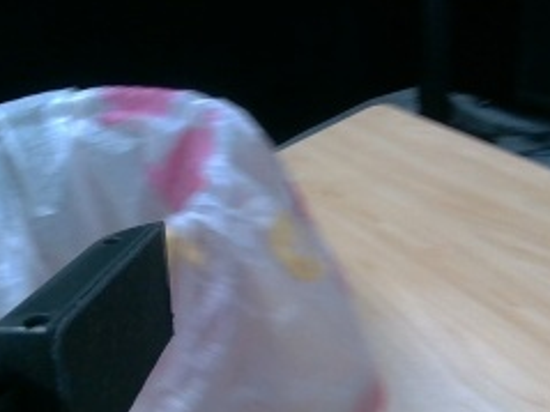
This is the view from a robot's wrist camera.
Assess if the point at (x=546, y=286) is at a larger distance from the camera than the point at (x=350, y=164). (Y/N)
N
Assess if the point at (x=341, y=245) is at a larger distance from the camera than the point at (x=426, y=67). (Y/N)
N
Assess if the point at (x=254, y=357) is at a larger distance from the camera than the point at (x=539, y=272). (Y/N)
N
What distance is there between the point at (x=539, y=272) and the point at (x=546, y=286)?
1.8 centimetres
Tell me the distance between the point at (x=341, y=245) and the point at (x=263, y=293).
35.9 centimetres
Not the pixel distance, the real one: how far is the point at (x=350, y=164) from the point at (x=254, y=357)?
50.2 centimetres
